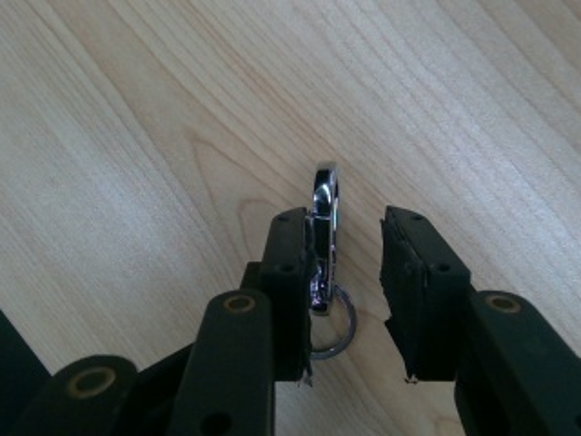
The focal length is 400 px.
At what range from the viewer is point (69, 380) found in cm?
5.8

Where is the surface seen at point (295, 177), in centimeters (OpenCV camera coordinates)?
(0.2, -1.4, 13.6)

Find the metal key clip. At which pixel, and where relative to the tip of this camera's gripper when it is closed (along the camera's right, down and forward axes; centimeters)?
[324, 238], offset (-0.7, -0.1, -1.2)

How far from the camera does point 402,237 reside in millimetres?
88

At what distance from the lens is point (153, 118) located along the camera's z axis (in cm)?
14.4

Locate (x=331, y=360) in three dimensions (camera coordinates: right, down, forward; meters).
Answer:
(0.014, 0.049, 0.135)

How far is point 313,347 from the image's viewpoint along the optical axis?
13.6 cm

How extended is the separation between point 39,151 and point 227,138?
73 mm

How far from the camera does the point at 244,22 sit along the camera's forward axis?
137mm

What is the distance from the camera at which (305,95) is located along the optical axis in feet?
0.44

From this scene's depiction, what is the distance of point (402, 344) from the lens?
84mm

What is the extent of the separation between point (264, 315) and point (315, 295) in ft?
0.20

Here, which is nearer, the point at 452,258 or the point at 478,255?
the point at 452,258

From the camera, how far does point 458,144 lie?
12.7 cm

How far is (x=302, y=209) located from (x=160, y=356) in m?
0.08

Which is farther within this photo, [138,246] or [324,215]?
[138,246]

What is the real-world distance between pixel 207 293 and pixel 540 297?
112 mm

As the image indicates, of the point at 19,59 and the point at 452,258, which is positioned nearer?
the point at 452,258
